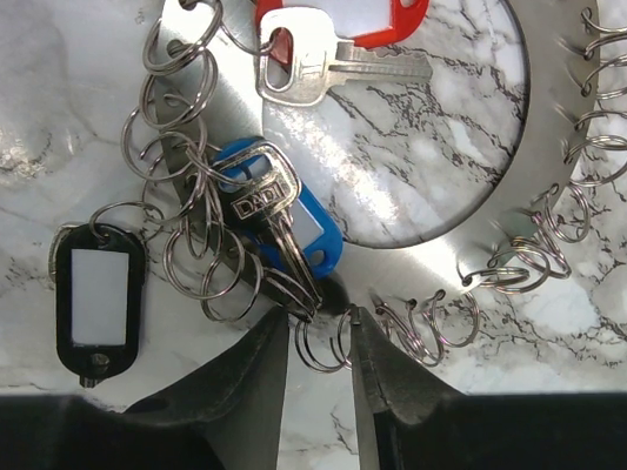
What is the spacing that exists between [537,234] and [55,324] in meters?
0.164

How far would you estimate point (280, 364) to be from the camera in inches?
5.07

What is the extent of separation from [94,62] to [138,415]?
0.088 metres

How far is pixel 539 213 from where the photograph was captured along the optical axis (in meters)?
0.166

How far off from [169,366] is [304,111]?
0.295ft

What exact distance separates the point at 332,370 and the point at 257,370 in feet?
0.257

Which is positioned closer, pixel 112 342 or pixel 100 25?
pixel 100 25

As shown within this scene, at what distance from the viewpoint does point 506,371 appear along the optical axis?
19.1cm

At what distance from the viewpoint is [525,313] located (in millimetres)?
183

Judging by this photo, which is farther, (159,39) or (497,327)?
(497,327)

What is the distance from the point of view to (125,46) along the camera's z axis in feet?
0.380

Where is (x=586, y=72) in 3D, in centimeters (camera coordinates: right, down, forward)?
(9.2, -5.5, 15.2)

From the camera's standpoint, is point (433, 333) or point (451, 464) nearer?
point (451, 464)

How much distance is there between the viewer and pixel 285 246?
0.135 meters

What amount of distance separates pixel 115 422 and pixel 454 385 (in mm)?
171

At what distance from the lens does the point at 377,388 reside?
0.080m

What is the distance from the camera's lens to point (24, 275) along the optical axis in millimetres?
127

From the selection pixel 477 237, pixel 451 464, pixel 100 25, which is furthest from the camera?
pixel 477 237

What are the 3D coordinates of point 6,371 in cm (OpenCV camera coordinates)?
(-8.9, 4.0, 13.5)

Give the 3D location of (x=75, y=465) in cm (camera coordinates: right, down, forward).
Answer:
(-1.9, 1.8, 3.6)

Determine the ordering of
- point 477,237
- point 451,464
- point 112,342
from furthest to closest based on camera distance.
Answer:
point 477,237 > point 112,342 > point 451,464

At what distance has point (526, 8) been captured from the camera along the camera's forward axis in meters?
0.139

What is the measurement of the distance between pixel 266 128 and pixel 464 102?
0.206ft
